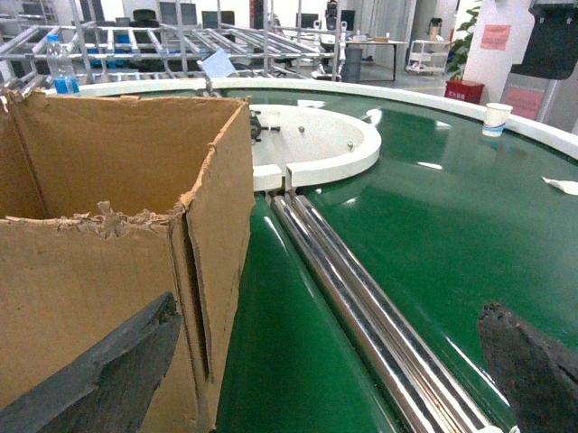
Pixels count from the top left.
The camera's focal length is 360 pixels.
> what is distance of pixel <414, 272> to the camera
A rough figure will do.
Roughly 50 cm
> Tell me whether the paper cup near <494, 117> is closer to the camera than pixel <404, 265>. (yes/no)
No
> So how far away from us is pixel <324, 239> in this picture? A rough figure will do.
Roughly 56 cm
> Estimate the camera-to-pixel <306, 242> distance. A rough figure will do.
Roughly 56 cm
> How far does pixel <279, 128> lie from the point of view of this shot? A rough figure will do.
Roughly 116 cm
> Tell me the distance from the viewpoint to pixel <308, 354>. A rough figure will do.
Roughly 37 cm
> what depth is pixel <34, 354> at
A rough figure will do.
Roughly 22 cm
